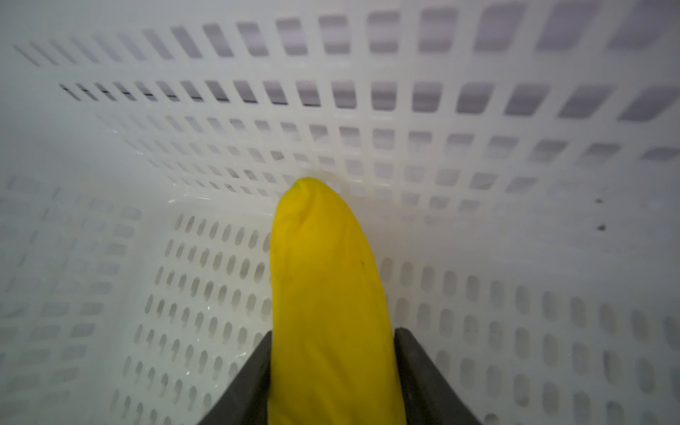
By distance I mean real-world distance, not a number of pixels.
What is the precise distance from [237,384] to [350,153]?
73 mm

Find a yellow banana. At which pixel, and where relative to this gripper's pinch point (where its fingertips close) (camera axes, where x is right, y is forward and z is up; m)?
(323, 275), offset (-0.003, -0.015, 0.029)

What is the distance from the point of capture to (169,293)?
14.1 cm

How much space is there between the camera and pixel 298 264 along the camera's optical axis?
82mm

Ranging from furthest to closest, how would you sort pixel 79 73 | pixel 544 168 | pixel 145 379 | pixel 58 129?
pixel 145 379 > pixel 58 129 > pixel 79 73 > pixel 544 168

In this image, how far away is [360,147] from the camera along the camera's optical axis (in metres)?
0.078

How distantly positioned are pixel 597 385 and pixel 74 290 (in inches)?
9.30

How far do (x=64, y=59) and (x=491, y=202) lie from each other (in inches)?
6.09

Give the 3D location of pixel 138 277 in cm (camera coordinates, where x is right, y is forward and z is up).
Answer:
(-11.9, 14.4, -4.1)

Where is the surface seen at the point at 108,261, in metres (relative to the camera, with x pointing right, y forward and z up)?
(-0.128, 0.134, -0.030)

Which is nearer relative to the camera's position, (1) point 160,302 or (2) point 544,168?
(2) point 544,168

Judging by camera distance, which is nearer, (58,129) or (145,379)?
(58,129)

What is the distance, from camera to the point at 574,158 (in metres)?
0.061

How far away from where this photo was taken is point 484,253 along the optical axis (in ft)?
0.347

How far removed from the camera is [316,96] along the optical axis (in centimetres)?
6.7

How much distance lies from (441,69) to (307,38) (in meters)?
0.030

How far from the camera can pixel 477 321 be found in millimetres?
102

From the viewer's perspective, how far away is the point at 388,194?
0.096 meters
